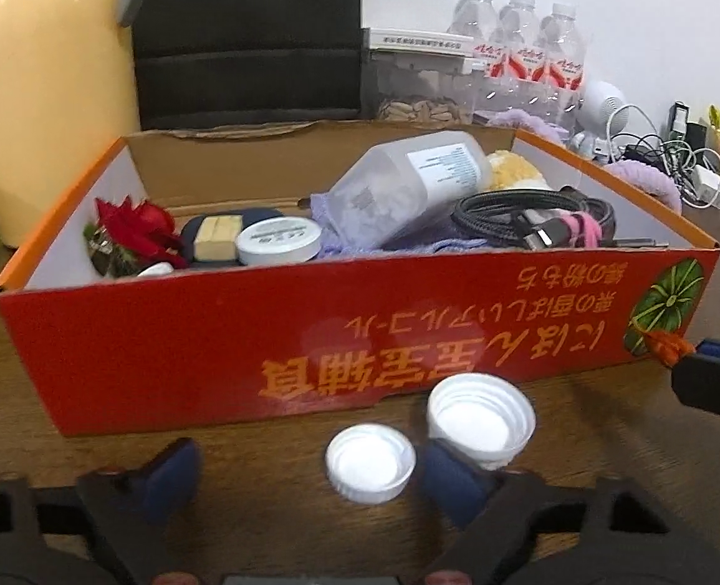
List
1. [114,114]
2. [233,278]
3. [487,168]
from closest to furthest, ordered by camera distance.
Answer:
[233,278] → [487,168] → [114,114]

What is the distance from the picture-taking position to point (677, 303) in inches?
7.99

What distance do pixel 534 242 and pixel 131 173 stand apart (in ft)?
0.88

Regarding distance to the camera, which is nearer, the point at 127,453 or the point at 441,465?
the point at 441,465

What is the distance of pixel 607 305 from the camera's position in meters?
0.19

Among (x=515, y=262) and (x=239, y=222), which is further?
(x=239, y=222)

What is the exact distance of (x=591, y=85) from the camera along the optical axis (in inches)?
21.67

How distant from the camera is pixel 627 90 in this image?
1.955 feet

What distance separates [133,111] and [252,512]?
0.31m

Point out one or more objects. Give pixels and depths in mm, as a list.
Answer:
- small orange dried flower (664, 347): 150 mm
- small cap (368, 470): 147 mm
- larger cap (479, 421): 163 mm
- red cardboard box (316, 335): 153 mm
- yellow thermos jug (51, 60): 236 mm

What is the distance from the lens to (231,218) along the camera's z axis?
0.790ft

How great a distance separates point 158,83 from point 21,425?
359 mm

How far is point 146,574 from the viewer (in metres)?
0.06

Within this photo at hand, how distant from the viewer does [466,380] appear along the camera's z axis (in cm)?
17.6

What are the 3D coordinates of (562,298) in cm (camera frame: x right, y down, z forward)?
(8.1, 0.1, 17.4)

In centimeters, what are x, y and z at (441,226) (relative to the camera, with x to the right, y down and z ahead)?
(4.4, -3.6, 24.9)

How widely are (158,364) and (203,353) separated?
0.054ft

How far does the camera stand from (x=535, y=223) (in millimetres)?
182
